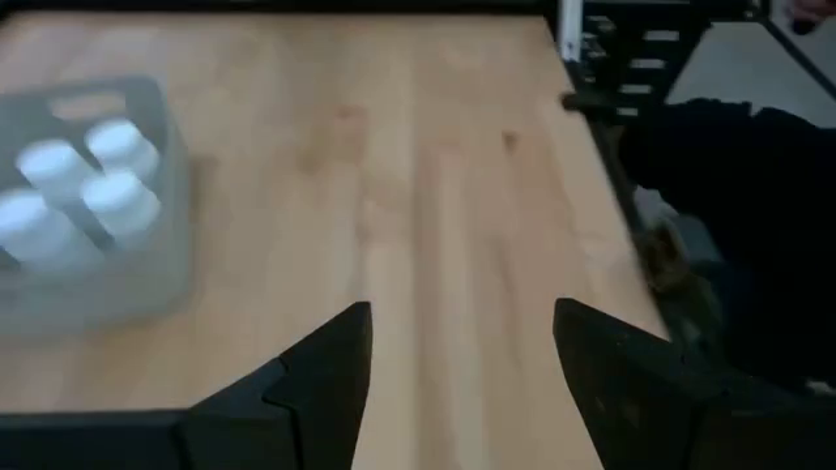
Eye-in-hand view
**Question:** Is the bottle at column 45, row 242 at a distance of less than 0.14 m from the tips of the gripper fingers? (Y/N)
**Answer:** N

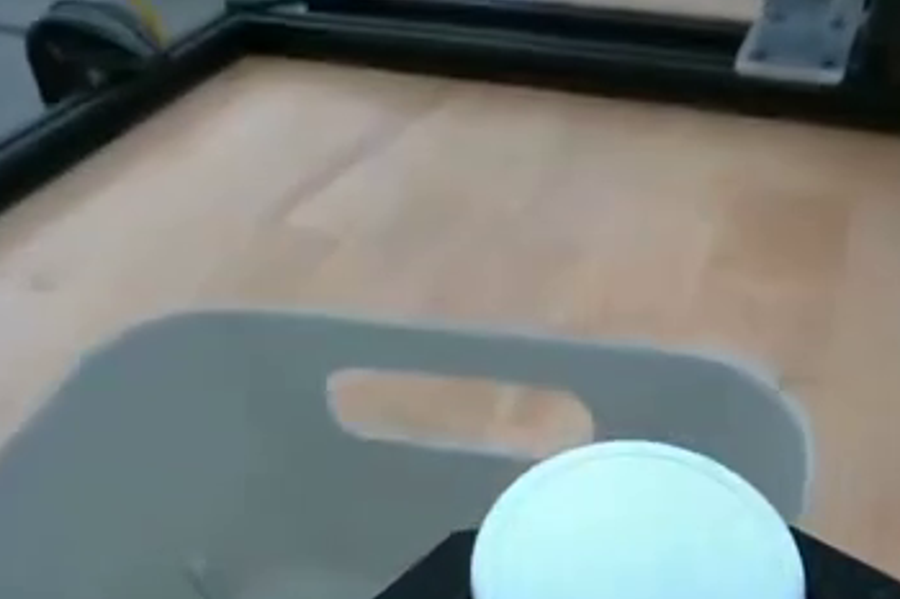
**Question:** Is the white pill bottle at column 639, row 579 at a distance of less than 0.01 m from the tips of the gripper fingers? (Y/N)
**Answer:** N

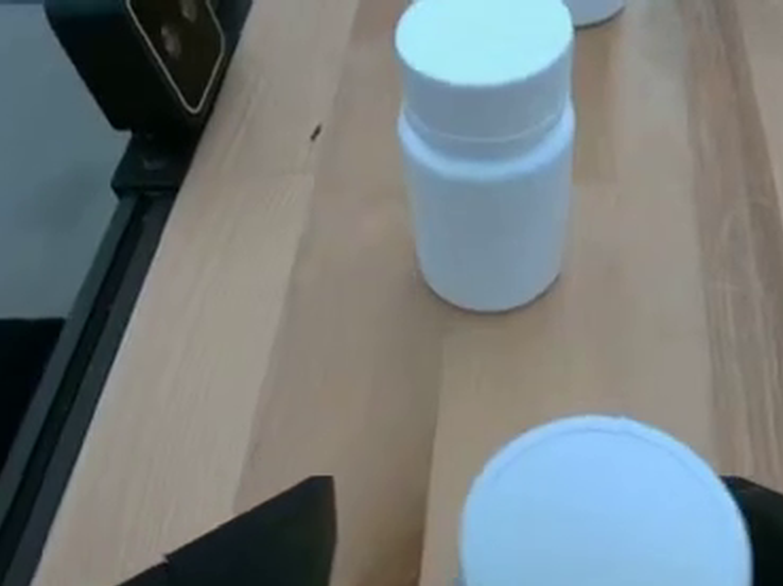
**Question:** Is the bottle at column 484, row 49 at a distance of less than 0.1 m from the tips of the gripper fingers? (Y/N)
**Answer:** Y

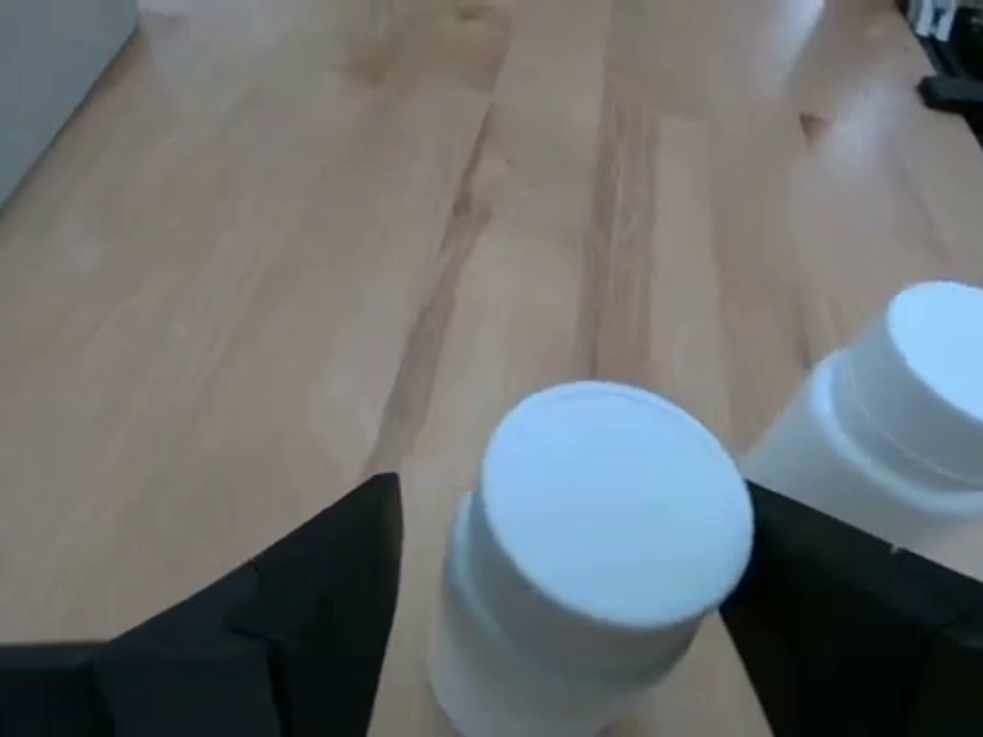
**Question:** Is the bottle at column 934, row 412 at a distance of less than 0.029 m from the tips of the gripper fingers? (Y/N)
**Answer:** N

